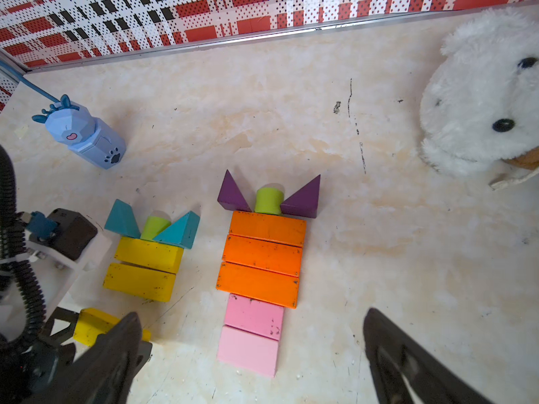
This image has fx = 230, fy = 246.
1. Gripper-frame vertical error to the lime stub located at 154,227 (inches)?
Down 3.0 in.
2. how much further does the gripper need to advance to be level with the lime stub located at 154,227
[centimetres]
Approximately 18.9 cm.
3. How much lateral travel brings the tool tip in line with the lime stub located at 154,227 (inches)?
Left 4.9 in.
